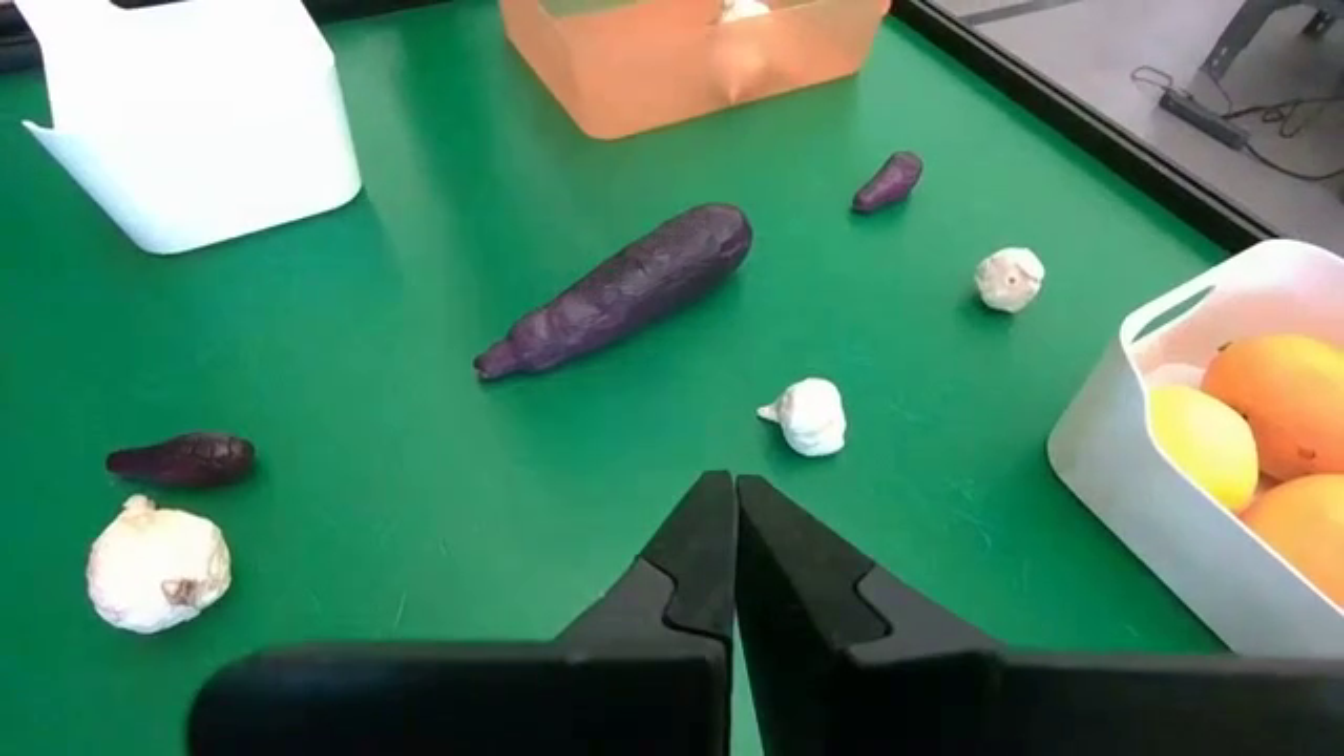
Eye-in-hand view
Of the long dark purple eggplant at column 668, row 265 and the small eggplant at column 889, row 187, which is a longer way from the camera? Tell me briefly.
The small eggplant is further.

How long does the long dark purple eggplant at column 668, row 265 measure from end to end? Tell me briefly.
Roughly 15.7 centimeters at its longest.

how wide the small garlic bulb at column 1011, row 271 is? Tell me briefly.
3.5 centimeters

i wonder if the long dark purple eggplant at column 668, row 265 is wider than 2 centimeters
yes

